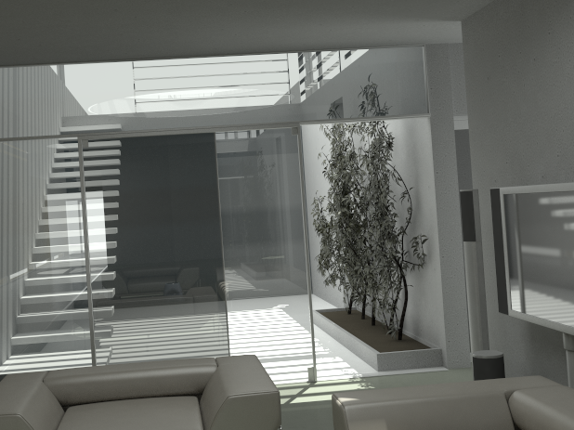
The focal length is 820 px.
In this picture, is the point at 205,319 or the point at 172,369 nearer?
the point at 172,369

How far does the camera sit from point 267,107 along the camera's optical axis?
6718 mm

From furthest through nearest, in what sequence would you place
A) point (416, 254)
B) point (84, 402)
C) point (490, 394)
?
point (416, 254) → point (84, 402) → point (490, 394)

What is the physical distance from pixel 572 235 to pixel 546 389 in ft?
3.02

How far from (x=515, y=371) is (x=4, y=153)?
4.13 m

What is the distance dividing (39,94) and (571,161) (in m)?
4.02

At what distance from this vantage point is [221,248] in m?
6.63

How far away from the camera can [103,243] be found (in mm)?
6482

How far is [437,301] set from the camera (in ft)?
23.3

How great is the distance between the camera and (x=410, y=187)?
25.0 feet

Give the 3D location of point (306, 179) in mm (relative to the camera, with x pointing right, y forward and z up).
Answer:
(292, 12891, 552)

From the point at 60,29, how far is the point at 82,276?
210 centimetres

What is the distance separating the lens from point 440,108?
6.93m

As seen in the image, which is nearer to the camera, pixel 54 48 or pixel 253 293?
pixel 54 48

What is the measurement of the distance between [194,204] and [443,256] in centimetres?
211

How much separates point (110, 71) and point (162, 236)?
139cm

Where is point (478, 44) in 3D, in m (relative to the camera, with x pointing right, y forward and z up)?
(1.33, 5.80, 1.19)

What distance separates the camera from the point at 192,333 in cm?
660

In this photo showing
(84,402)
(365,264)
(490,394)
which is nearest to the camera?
(490,394)

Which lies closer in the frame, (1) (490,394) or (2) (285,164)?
(1) (490,394)

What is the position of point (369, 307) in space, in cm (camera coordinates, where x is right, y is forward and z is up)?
(93, 946, -105)

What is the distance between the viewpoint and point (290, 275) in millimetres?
6712

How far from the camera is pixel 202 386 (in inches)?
182
